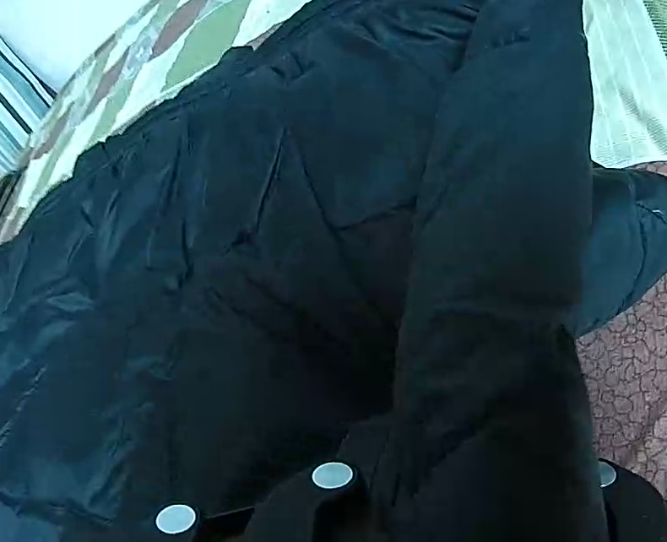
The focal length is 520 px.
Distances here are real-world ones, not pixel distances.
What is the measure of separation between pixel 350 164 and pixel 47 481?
0.19 m

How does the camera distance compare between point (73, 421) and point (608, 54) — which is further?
point (73, 421)

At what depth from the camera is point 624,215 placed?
0.350 feet

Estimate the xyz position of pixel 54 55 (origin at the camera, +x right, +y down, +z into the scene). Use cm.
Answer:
(-67.0, -46.3, 99.3)

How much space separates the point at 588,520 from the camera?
6.2cm

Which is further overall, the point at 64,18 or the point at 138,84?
the point at 64,18

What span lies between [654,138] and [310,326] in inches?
4.72

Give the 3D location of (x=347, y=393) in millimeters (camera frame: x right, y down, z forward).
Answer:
(3, 35, 145)

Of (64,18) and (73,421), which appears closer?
(73,421)

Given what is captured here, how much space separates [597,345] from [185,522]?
0.10 m

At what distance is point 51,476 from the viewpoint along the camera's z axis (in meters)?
0.19

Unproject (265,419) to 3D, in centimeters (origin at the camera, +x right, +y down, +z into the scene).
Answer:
(-2.2, 4.5, 15.4)

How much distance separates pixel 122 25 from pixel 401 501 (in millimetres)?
981

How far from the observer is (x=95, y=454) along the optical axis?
0.18 m

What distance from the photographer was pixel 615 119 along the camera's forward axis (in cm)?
14.0

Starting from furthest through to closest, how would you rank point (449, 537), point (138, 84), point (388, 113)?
point (138, 84)
point (388, 113)
point (449, 537)

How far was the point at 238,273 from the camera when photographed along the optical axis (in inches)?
7.26

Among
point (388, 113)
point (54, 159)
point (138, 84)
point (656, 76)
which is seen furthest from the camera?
point (54, 159)

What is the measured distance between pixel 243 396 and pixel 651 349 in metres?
0.12

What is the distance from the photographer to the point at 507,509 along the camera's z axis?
6.8 cm

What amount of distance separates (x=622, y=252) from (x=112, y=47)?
0.88 m

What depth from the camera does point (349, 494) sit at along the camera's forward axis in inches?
3.29

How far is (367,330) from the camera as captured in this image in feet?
0.49
